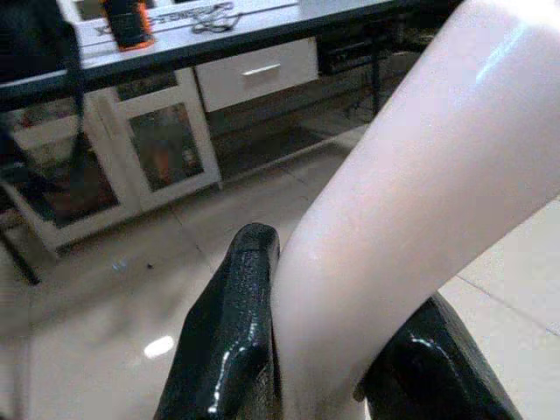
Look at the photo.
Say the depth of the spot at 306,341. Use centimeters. The spot at 306,341 sits about 6.0 centimeters away.
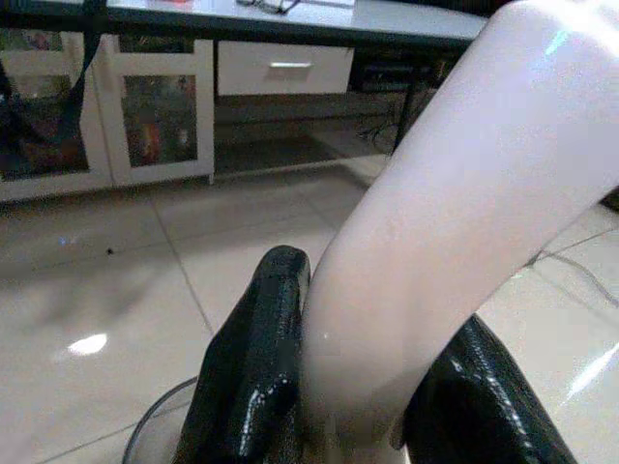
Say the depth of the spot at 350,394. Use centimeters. The spot at 350,394 sits about 6.0 centimeters away.
